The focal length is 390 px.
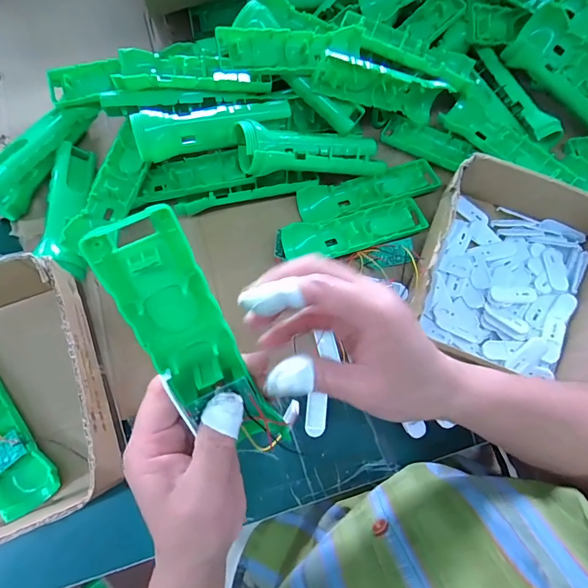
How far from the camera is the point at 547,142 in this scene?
46.4 centimetres

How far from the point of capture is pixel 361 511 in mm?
299

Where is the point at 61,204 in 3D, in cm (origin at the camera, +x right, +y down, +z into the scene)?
(-25.0, -9.6, 41.6)

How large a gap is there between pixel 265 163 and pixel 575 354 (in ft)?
1.174

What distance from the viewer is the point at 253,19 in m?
0.401

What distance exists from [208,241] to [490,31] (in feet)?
1.404

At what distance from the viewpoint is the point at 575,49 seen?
448 millimetres

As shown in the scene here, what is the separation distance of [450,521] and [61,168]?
490 mm

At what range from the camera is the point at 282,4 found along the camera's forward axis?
1.422 ft

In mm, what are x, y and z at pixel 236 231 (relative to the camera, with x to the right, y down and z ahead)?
(-66, -71, 441)

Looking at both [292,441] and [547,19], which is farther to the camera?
[547,19]

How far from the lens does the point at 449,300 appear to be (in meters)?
0.415

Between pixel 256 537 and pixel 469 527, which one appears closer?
pixel 469 527

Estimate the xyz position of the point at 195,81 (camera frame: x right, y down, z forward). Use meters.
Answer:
(-0.103, -0.222, 0.404)

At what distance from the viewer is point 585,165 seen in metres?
0.447

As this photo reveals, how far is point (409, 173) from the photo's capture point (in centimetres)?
44.9

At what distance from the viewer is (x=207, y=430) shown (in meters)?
0.201

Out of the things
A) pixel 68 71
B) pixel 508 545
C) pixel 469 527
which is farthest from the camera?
pixel 68 71

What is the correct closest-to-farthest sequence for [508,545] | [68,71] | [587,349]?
[508,545] < [587,349] < [68,71]

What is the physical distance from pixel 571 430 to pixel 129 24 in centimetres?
68.1

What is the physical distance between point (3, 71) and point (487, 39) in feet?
2.039

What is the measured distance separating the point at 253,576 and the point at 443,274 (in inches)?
15.33

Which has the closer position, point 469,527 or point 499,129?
point 469,527
